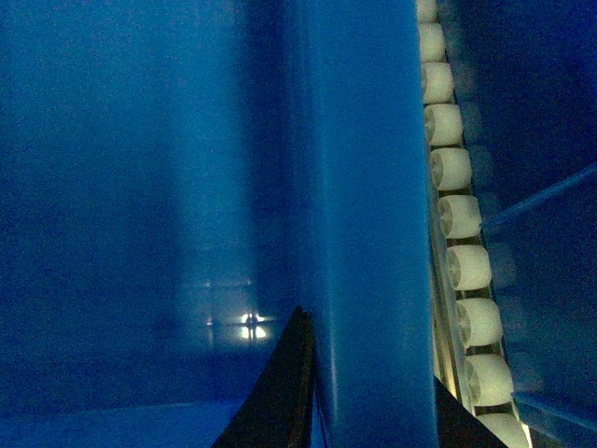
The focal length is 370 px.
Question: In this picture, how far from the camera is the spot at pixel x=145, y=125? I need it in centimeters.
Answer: Approximately 21.8 cm.

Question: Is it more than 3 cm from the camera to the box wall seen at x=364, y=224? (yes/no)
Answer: Yes.

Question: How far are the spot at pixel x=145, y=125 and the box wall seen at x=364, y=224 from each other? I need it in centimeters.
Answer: Approximately 19.7 cm.

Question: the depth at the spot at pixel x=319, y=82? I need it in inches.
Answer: Approximately 2.5 in.

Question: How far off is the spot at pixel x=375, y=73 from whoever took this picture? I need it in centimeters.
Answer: Approximately 6.2 cm.

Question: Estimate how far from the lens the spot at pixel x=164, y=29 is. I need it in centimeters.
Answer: Approximately 23.0 cm.

